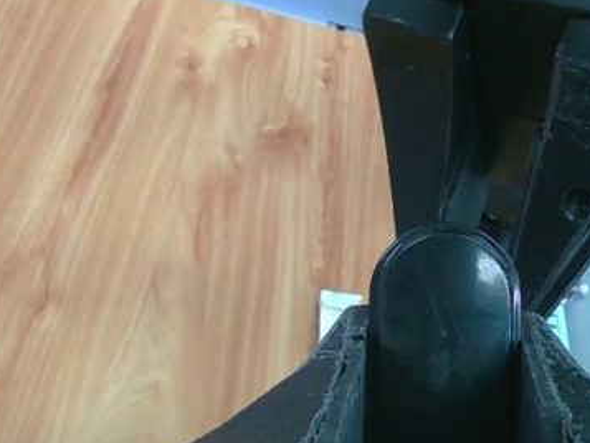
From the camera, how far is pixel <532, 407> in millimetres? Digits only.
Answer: 99
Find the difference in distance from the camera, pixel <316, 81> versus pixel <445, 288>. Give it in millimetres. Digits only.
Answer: 560
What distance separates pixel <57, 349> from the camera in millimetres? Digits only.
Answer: 485
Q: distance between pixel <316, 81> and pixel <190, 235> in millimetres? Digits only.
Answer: 210
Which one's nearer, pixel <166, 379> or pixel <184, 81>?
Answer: pixel <166, 379>
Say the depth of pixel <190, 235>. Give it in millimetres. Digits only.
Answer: 553
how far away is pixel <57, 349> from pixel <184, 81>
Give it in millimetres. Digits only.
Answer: 262
